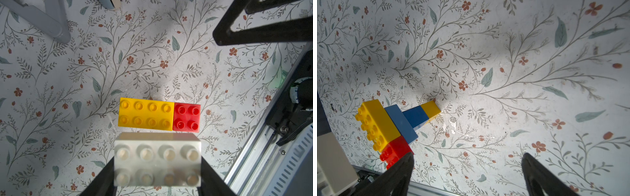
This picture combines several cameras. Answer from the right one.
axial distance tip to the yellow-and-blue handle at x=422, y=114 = 11.0 centimeters
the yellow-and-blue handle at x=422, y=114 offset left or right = 9.0 centimeters left
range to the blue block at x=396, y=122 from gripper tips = 13.1 centimeters
